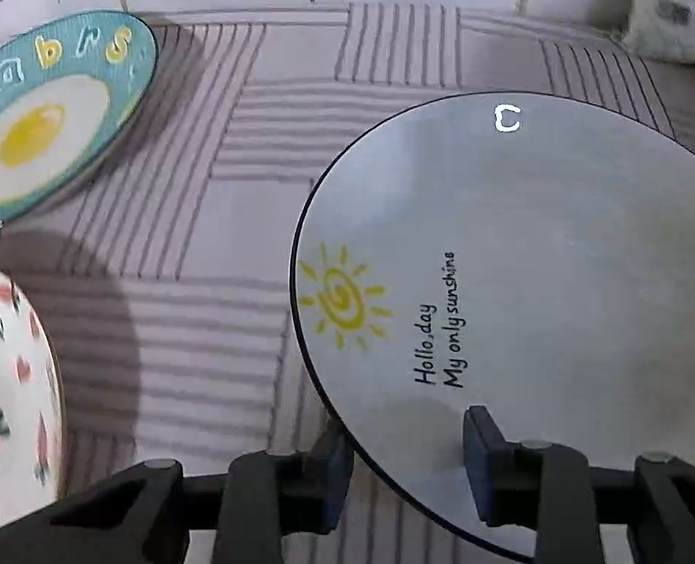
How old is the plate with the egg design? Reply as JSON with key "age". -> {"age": "can't tell from the photo"}
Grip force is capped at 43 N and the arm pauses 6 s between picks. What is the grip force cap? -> The grip force is capped at 43 N.
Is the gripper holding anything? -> It doesn't seem to be holding anything, though its jaws are close to the large plate and may be touching it.
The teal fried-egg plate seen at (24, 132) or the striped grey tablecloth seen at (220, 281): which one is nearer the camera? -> The striped grey tablecloth
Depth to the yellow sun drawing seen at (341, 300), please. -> 164 millimeters
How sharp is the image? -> Slightly soft, but readable
